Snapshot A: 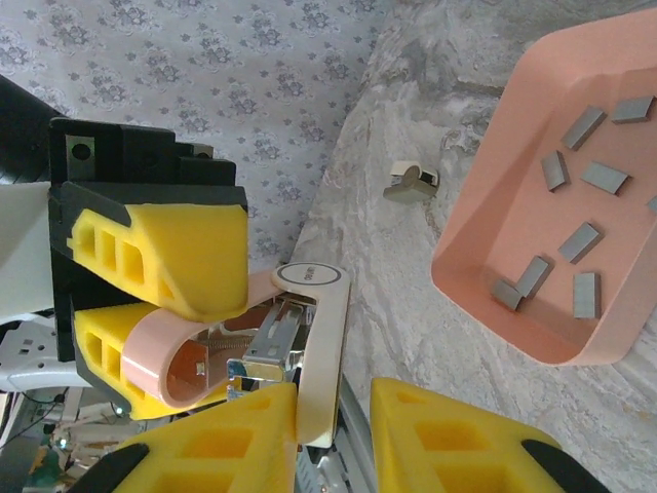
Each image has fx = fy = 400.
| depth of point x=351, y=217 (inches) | 21.5 |
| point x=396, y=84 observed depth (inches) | 20.8 |
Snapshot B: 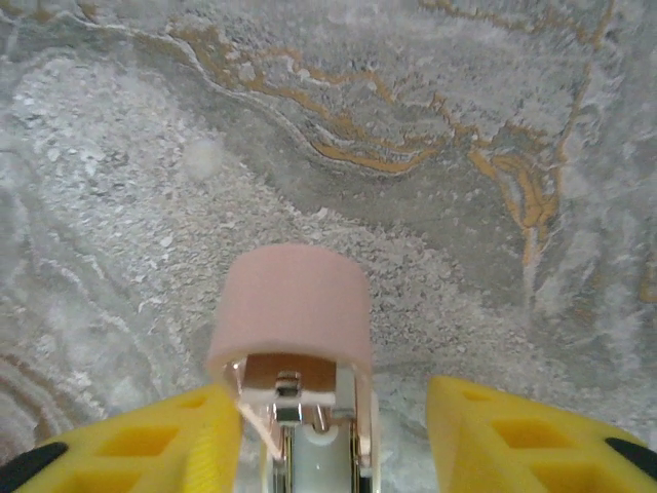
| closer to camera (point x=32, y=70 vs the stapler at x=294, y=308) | stapler at x=294, y=308 |
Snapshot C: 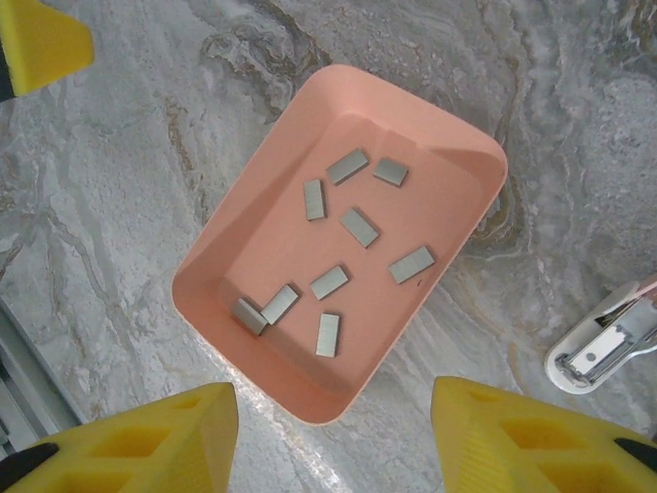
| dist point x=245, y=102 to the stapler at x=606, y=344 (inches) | 11.0 |
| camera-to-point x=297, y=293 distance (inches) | 10.4 |
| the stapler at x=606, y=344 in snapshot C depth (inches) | 8.0 |
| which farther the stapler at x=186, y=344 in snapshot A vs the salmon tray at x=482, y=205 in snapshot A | salmon tray |
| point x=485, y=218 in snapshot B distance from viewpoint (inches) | 4.4 |
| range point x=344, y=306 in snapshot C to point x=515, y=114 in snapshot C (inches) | 6.4 |
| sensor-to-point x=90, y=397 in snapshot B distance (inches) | 4.7 |
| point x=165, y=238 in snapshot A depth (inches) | 4.1 |
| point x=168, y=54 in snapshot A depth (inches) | 24.4 |
